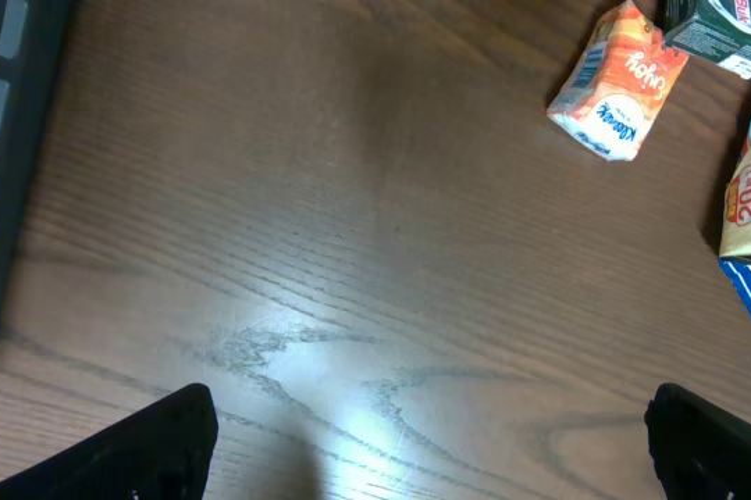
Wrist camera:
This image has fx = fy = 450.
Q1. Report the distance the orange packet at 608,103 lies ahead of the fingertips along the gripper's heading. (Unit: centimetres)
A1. 18.4

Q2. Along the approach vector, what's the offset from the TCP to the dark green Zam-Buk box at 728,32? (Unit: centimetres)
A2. 19.5

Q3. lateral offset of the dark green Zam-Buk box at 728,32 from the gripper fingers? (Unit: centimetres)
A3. right by 16.0

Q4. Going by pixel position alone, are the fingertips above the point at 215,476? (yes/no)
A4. Yes

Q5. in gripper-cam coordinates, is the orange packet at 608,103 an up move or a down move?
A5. up

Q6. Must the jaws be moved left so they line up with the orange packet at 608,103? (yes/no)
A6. No

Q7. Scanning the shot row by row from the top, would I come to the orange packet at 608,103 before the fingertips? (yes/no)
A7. Yes

